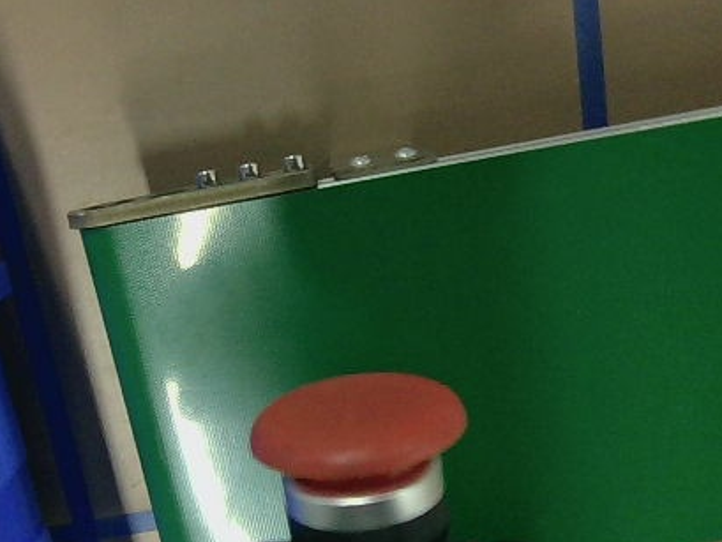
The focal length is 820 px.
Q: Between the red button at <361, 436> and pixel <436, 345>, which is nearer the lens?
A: The red button at <361, 436>
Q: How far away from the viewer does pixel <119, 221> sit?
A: Approx. 10.2 inches
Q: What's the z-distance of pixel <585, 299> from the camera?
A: Approx. 10.8 inches
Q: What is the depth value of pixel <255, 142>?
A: Approx. 12.8 inches
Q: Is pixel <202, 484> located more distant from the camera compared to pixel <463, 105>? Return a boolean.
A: False
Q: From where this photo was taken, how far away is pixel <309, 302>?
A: Approx. 10.6 inches
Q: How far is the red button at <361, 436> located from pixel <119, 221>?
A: Approx. 5.7 inches
